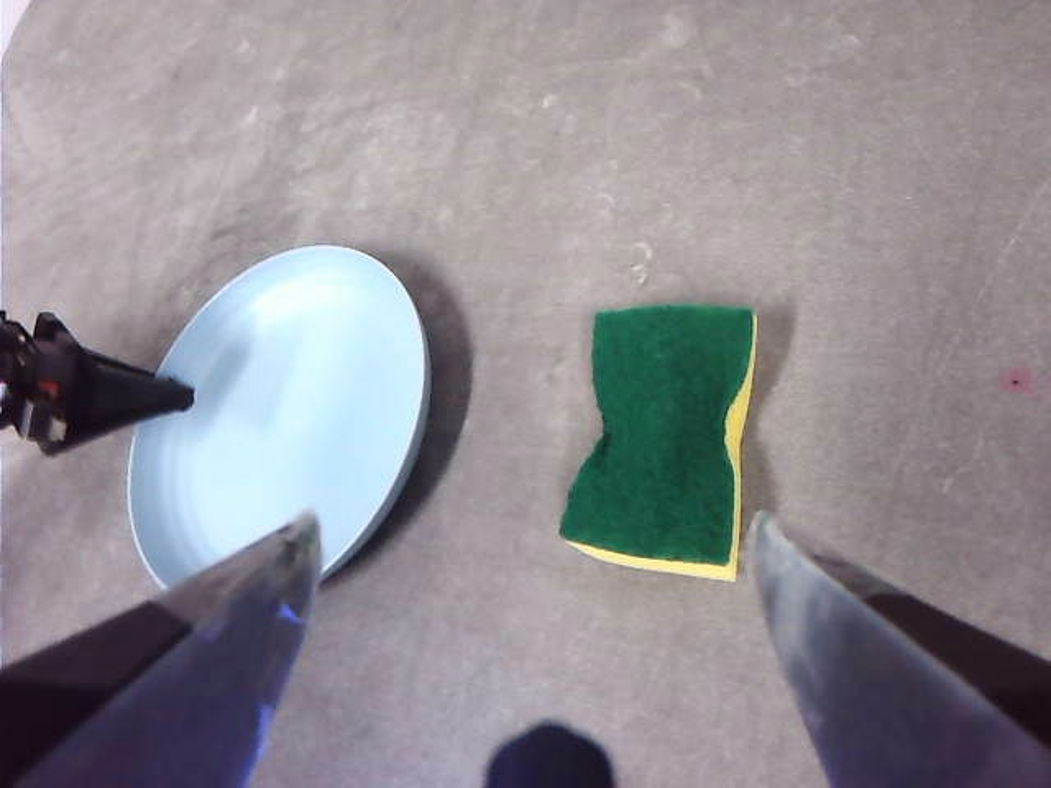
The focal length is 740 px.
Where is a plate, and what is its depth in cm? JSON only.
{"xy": [304, 365], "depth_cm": 41.8}
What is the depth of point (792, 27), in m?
0.36
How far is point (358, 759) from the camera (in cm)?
32.6
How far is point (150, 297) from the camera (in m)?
0.52
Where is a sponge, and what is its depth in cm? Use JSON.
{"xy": [654, 496], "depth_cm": 27.3}
